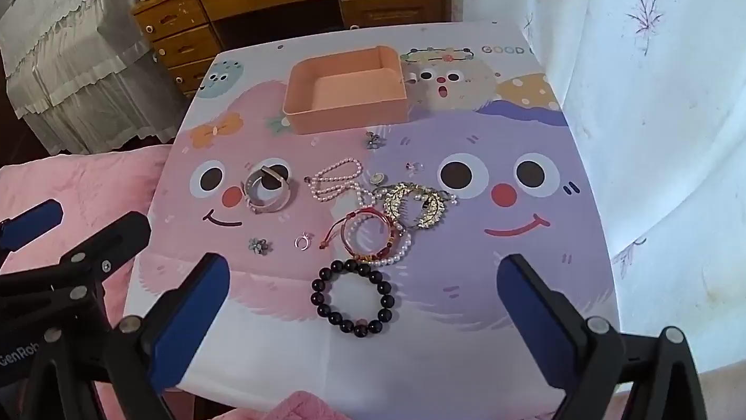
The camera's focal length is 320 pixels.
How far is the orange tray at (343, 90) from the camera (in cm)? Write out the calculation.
Physical size ≈ 18.9 cm
Opposite edges: (285, 97), (403, 82)
Apparent size = √((403 - 285)² + (97 - 82)²) = 119 px
Distance from the camera = focal length × physical size / apparent size = 320 × 18.9 / 119 = 50.8 cm
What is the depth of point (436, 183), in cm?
39.7
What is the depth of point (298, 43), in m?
0.626
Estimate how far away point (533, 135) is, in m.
0.413
